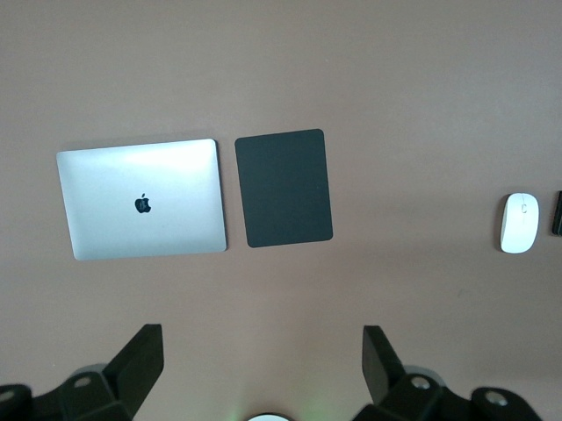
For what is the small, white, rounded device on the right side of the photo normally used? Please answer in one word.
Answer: Pointing
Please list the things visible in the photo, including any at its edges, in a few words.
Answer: Laptop, dark rectangular pad, white mouse, partial black object, partial white rounded object, black gripper fingers
Could you estimate how far the mouse near (520,222) is from the camera? Roughly is fine.
Answer: 613 millimeters
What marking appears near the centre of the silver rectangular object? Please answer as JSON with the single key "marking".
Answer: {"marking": "dark apple logo"}
I want to know how far the mouse near (520,222) is from point (182,45). Roughly is fine.
Answer: 689 millimeters
